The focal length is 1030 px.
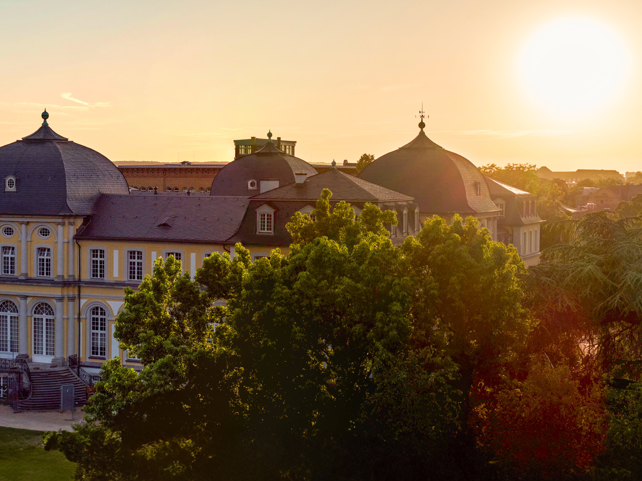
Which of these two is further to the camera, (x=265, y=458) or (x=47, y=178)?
(x=47, y=178)

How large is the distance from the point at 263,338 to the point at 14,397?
72.7 feet

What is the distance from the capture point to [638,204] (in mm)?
48197

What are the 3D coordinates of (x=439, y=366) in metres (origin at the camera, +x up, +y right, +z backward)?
(-3.40, 3.19, -27.85)

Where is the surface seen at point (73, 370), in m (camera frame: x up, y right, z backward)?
(-6.02, -11.40, -47.80)

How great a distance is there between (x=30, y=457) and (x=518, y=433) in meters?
19.0

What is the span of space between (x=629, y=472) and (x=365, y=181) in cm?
2902

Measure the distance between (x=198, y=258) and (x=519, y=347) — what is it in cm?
2138

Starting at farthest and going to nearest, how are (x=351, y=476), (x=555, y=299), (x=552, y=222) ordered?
1. (x=552, y=222)
2. (x=555, y=299)
3. (x=351, y=476)

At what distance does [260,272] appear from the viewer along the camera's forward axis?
94.3 feet

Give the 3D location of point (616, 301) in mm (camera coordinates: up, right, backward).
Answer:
(-1802, 8788, -30614)

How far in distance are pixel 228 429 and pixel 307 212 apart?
17.2 meters

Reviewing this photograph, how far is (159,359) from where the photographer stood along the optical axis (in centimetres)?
3026

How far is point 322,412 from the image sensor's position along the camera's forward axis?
2810 centimetres

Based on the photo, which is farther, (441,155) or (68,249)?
(441,155)

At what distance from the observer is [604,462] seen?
28.0 m

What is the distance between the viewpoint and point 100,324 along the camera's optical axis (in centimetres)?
4888

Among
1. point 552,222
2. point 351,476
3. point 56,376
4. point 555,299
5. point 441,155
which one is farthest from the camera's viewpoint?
point 441,155

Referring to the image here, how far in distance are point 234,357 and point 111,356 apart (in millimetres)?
20944

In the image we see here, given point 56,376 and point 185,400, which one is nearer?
point 185,400

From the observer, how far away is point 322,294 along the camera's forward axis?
27.8m

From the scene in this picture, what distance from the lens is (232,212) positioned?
48.1 meters

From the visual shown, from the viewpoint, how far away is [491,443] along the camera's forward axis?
2823 cm
